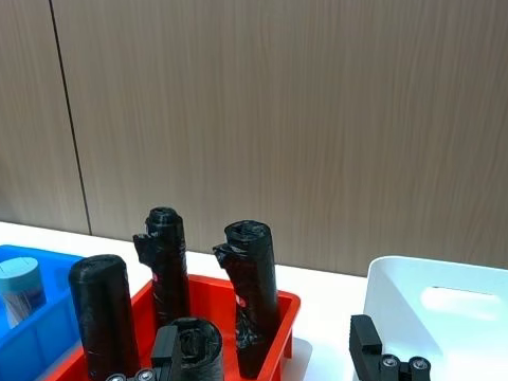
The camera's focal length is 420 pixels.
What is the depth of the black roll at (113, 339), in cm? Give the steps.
Physical span ≈ 4.2 cm
Edge pixels: (83, 345), (135, 335)
Apparent span = √((135 − 83)² + (345 − 335)²) = 53 px
Depth = focal length × physical span / apparent span = 420 × 4.2 / 53 = 33.3 cm
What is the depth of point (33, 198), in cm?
76.7
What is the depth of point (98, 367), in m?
0.35
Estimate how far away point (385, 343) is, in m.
0.47
